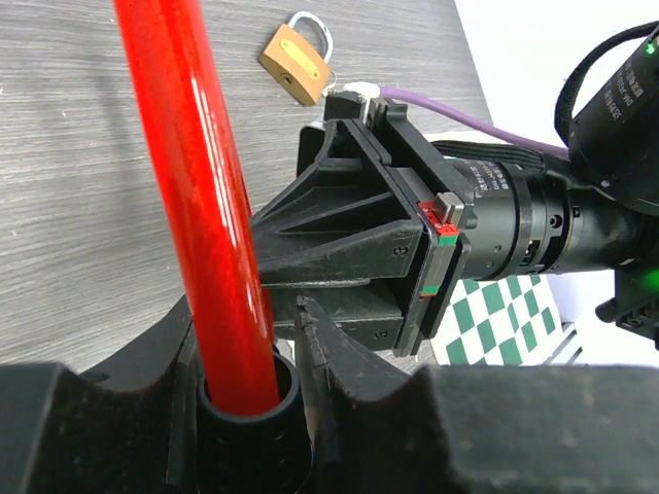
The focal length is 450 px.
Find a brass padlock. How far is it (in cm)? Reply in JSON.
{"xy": [298, 67], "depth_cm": 41.0}
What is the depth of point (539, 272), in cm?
20.2
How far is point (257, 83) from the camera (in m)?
0.400
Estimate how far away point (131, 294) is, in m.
0.291
